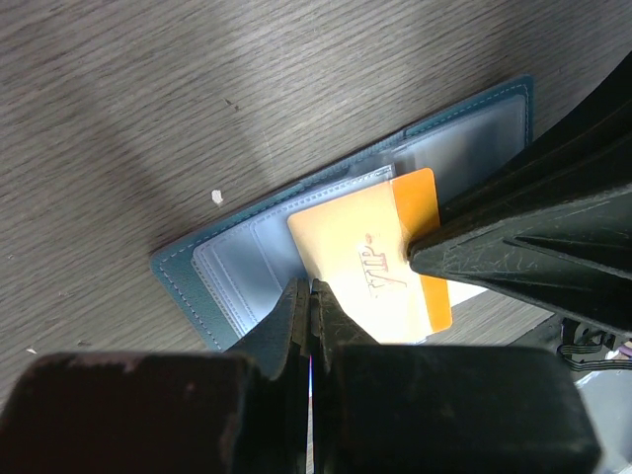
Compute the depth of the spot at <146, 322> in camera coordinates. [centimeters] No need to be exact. approx. 14 centimeters
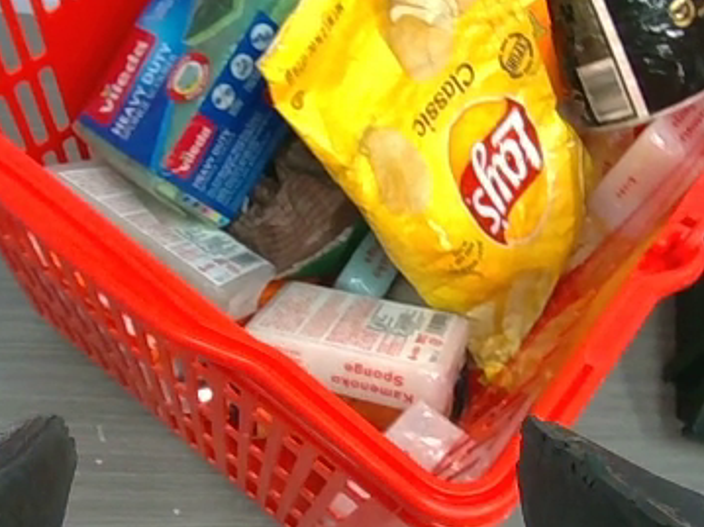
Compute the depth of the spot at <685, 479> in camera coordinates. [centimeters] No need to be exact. approx. 50 centimeters
